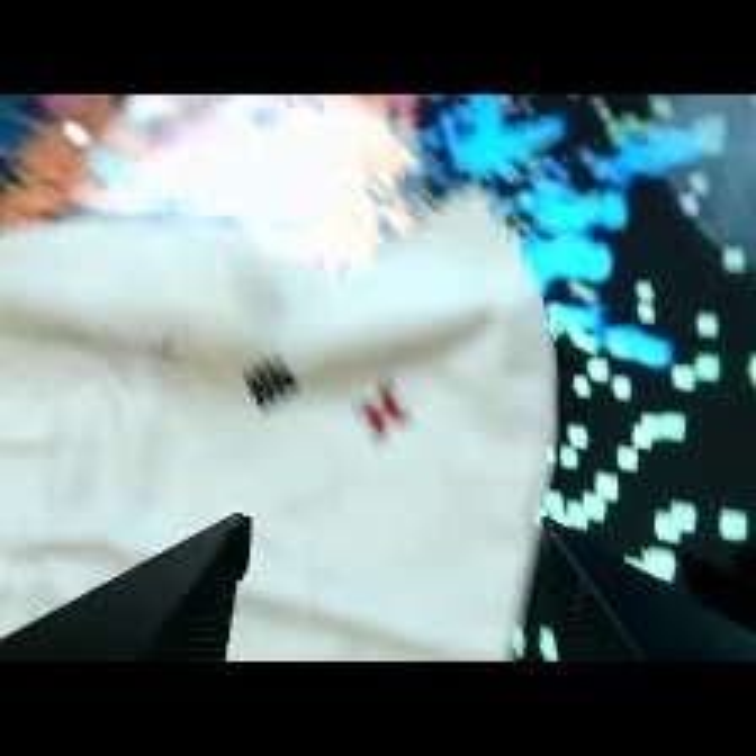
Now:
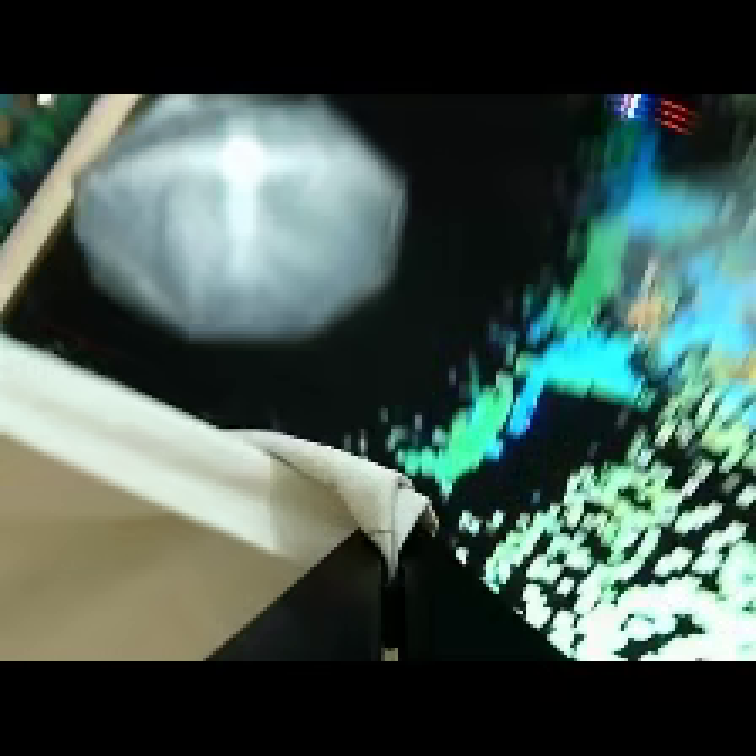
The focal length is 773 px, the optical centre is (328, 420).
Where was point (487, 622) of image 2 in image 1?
on the gripper
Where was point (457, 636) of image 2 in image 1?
on the gripper
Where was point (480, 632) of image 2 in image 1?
on the gripper
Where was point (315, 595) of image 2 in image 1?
on the gripper
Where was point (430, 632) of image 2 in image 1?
on the gripper
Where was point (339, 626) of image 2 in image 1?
on the gripper
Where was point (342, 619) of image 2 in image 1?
on the gripper
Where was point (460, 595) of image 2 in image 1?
on the gripper
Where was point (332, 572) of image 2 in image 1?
on the gripper
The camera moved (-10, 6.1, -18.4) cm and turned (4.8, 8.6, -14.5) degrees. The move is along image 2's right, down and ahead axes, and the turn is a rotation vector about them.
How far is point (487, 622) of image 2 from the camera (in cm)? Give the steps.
In image 1: it moves with the camera, so can't triangulate
Depth ≈ 11.4 cm
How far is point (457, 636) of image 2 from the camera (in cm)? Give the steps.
In image 1: it moves with the camera, so can't triangulate
Depth ≈ 11.0 cm
